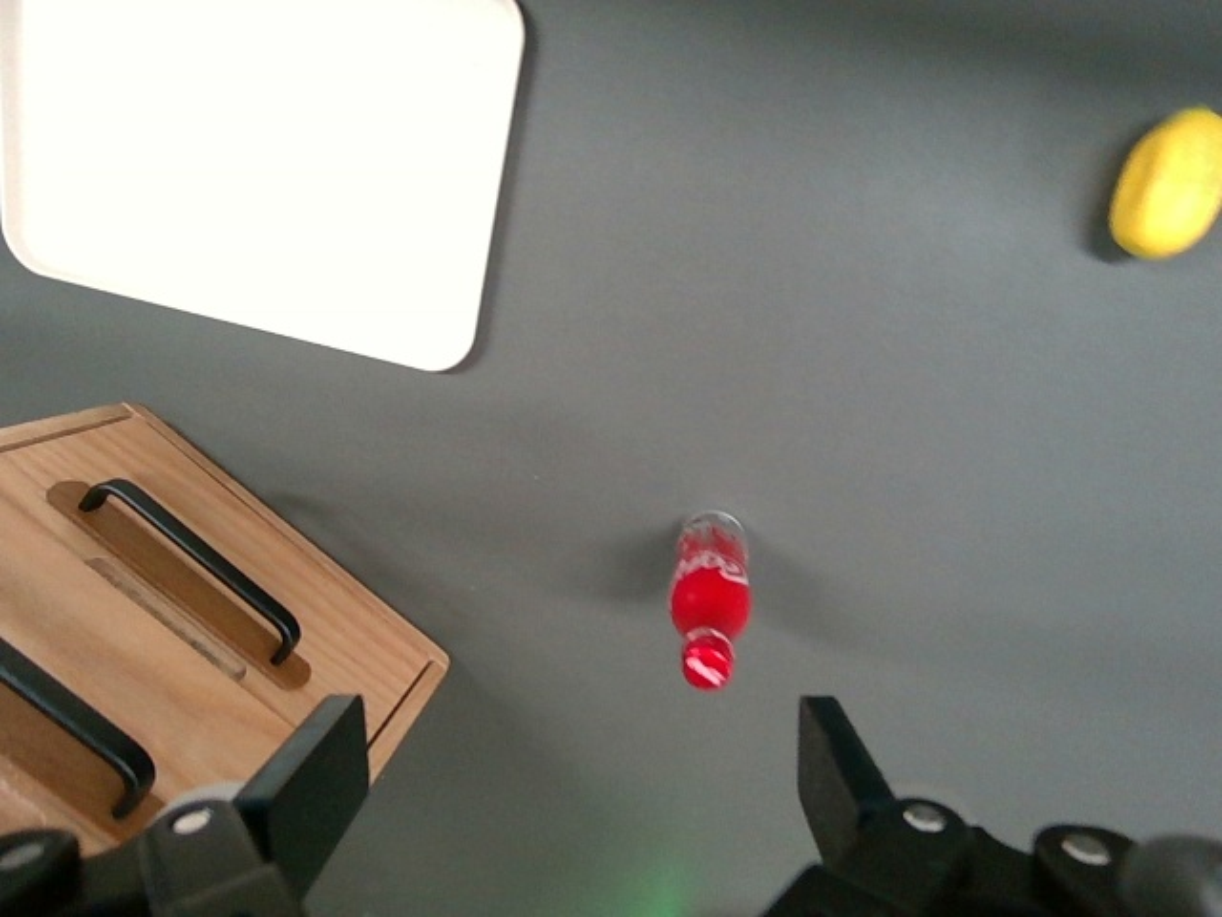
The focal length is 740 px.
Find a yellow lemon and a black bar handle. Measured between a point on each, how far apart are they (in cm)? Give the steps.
Yellow lemon: at (1165, 182), depth ≈ 43.9 cm
Black bar handle: at (83, 723), depth ≈ 34.5 cm
Difference across the image ≈ 65.2 cm
Depth difference = 43.9 − 34.5 = 9.4 cm
Distance = √(difference across the image² + depth difference²) = √(65.2² + 9.4²) = 65.9 cm
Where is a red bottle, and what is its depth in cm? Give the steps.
Pixel: (707, 602)
Opposite edges: (669, 601), (751, 601)
Span in the image = 751 − 669 = 82 px
Actual span ≈ 5.2 cm
Distance = focal length × actual span ÷ span in the image = 740 × 5.2 ÷ 82 = 46.9 cm
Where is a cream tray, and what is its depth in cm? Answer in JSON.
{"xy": [270, 172], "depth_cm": 53.8}
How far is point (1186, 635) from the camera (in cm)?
56.3
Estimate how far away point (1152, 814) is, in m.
0.610
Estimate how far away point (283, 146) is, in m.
0.532
